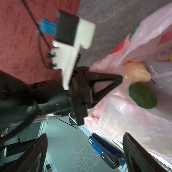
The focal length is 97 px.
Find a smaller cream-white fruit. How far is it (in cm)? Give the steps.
Position in the image: (138, 72)
Edge pixels: (137, 82), (137, 62)
Size in pixels = 82 - 62 = 20 px
Actual size ≈ 6.1 cm
Distance from the camera = focal length × actual size / size in pixels = 97 × 6.1 / 20 = 29.6 cm
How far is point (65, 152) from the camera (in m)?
0.57
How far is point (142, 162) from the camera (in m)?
0.06
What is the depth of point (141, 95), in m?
0.29
